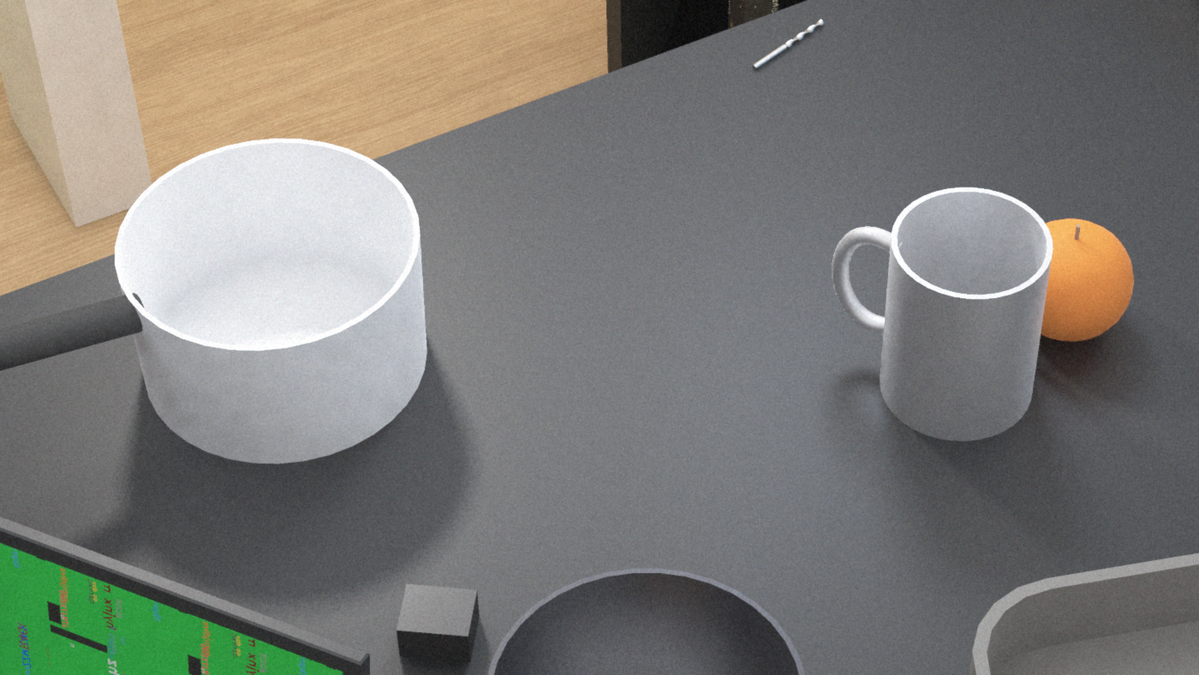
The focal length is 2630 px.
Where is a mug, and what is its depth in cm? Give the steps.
Pixel: (949, 336)
Opposite edges: (914, 201), (1016, 422)
Apparent size = √((1016 - 914)² + (422 - 201)²) = 243 px
Real size ≈ 14.0 cm
Distance = focal length · real size / apparent size = 2630 · 14.0 / 243 = 151.5 cm
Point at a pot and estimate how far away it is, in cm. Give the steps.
Pixel: (262, 283)
Opposite edges: (118, 237), (424, 358)
Apparent size = √((424 - 118)² + (358 - 237)²) = 329 px
Real size ≈ 18.5 cm
Distance = focal length · real size / apparent size = 2630 · 18.5 / 329 = 147.9 cm
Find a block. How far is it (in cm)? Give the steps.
Pixel: (438, 623)
Opposite edges: (398, 619), (477, 626)
Apparent size = √((477 - 398)² + (626 - 619)²) = 79 px
Real size ≈ 4.1 cm
Distance = focal length · real size / apparent size = 2630 · 4.1 / 79 = 136.5 cm
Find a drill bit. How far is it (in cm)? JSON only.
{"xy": [785, 46], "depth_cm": 171.8}
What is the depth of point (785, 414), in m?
1.498
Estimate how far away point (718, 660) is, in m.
1.358
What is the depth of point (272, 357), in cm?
141.5
